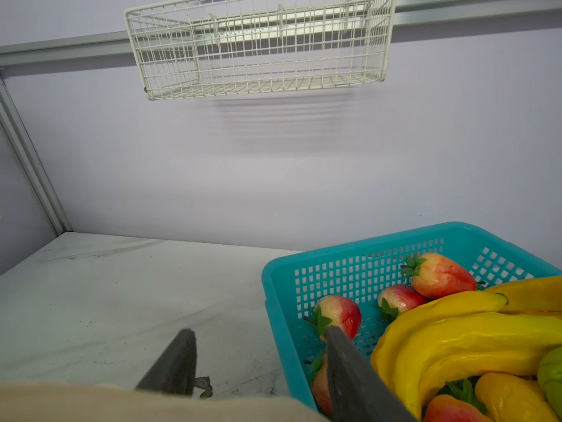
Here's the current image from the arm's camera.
Horizontal move in the image needed to bring the teal basket located at (290, 278) to the fake fruits located at (472, 339): right.
Gripper direction (vertical, image) to get away from the fake fruits located at (472, 339): up.
